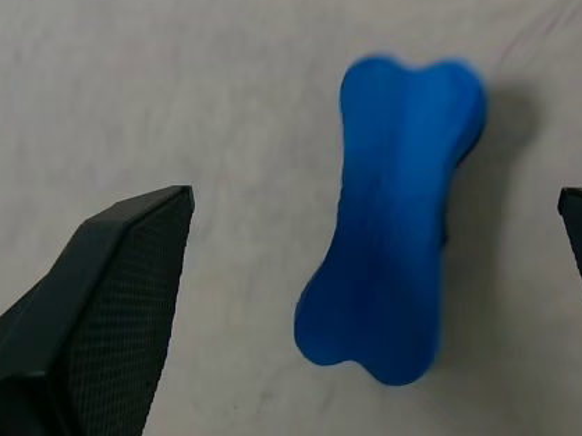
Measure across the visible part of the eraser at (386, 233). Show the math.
True size: about 7.1 cm
Endpoints: (360, 363), (420, 67)
Size in pixels = sqrt((420 - 360)^2 + (363 - 67)^2) = 302 px
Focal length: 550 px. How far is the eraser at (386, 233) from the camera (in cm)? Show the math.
Depth = focal length * true size / size in pixels = 550 * 7.1 / 302 = 12.9 cm
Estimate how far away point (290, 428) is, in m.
0.139
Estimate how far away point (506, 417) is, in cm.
11.9
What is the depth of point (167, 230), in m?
0.088
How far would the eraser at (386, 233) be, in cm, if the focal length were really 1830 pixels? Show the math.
Depth = focal length * true size / size in pixels = 1830 * 7.1 / 302 = 43.0 cm
